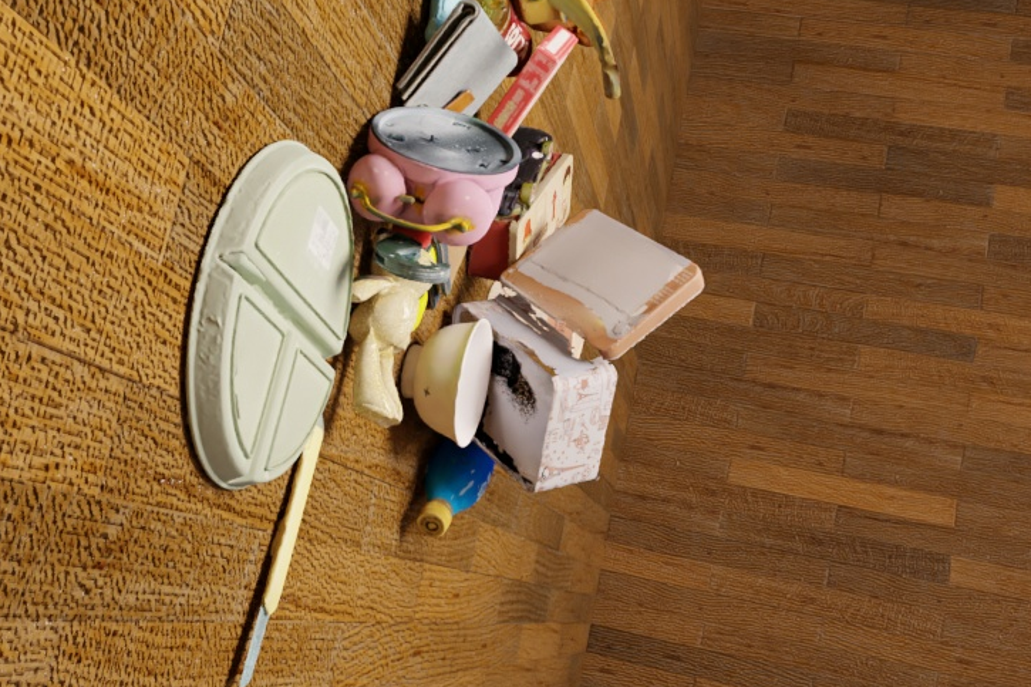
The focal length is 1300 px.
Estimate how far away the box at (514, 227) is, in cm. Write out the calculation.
Edges: (574, 160), (468, 274)
True span ≈ 16.7 cm
Apparent span = √((574 - 468)² + (274 - 160)²) = 156 px
Depth = focal length · true span / apparent span = 1300 · 16.7 / 156 = 139.2 cm
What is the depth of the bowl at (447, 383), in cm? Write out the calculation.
Edges: (461, 322), (461, 448)
True span ≈ 11.5 cm
Apparent span = 448 - 322 = 126 px
Depth = focal length · true span / apparent span = 1300 · 11.5 / 126 = 118.7 cm
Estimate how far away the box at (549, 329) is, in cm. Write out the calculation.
Edges: (629, 227), (497, 461)
True span ≈ 26.2 cm
Apparent span = √((629 - 497)² + (461 - 227)²) = 269 px
Depth = focal length · true span / apparent span = 1300 · 26.2 / 269 = 126.6 cm
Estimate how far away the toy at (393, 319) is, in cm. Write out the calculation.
Edges: (402, 242), (362, 415)
True span ≈ 13.8 cm
Apparent span = √((402 - 362)² + (415 - 242)²) = 178 px
Depth = focal length · true span / apparent span = 1300 · 13.8 / 178 = 100.8 cm
